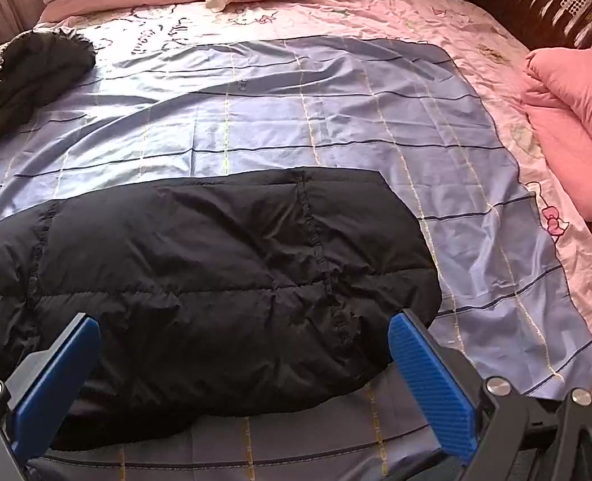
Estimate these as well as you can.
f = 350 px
<question>Tell me how far into the scene point [7, 181] sits, measured from the camera.
a) 50.6 centimeters b) 22.9 centimeters c) 75.3 centimeters d) 34.0 centimeters</question>
<answer>a</answer>
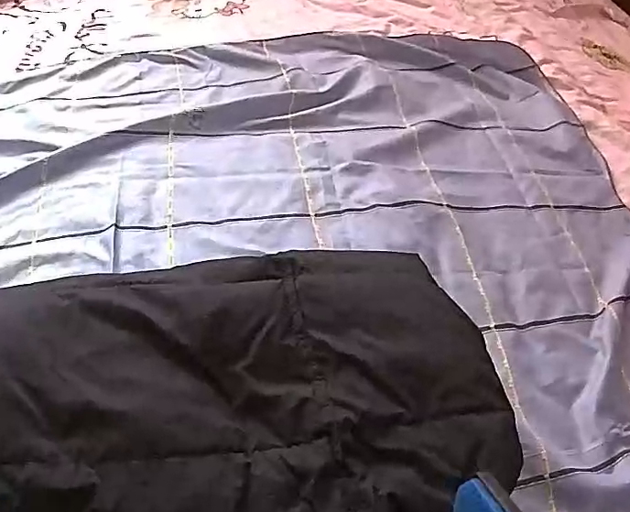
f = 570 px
<question>Tell me how far into the scene point [451, 356] sits, measured from the camera.
a) 19.0 centimeters b) 39.2 centimeters c) 80.5 centimeters</question>
<answer>b</answer>
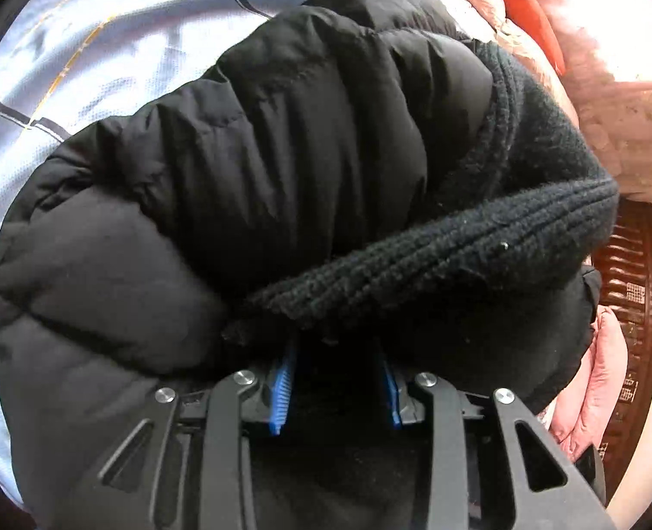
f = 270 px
<question>Tell me how far into the scene point [345, 319] sits, measured from the camera.
a) 5.1 centimeters b) 1.5 centimeters c) 2.7 centimeters d) 9.4 centimeters</question>
<answer>d</answer>
